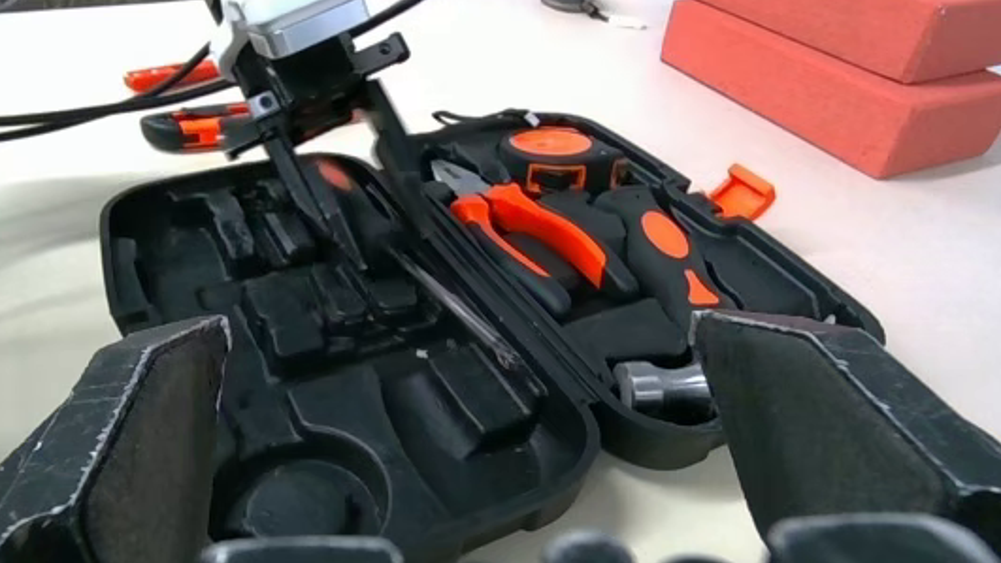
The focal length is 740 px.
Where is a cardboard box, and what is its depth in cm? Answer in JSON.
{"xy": [892, 128], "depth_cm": 48.1}
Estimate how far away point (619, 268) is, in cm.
32.4
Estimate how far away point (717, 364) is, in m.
0.095
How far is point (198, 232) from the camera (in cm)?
36.7
